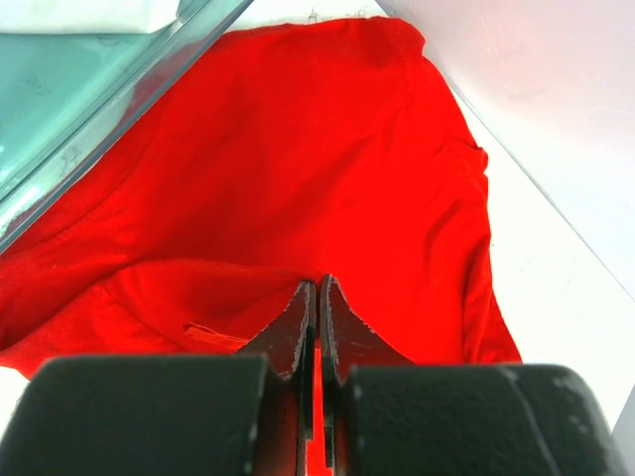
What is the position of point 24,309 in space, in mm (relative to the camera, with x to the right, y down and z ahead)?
(-186, 44, 239)

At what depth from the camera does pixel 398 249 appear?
37.2 centimetres

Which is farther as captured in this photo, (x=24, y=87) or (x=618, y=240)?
(x=618, y=240)

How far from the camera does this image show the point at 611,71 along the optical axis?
269 mm

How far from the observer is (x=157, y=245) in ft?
0.887

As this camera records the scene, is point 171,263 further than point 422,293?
No

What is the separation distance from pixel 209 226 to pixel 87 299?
0.091m

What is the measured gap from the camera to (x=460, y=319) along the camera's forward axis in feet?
1.432

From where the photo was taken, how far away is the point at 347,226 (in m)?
0.341

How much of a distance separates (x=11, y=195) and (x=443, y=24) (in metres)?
0.327

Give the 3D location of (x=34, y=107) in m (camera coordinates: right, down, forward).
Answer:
(-0.171, -0.078, 0.228)

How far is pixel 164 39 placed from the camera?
24.1cm

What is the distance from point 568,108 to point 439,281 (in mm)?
193

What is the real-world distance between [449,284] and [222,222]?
25.0 centimetres

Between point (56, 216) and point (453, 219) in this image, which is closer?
point (56, 216)

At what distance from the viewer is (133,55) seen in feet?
0.798

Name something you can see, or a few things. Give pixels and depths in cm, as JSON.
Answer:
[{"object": "red cloth", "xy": [298, 169], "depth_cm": 31.0}]

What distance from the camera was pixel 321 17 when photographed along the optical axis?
301 mm
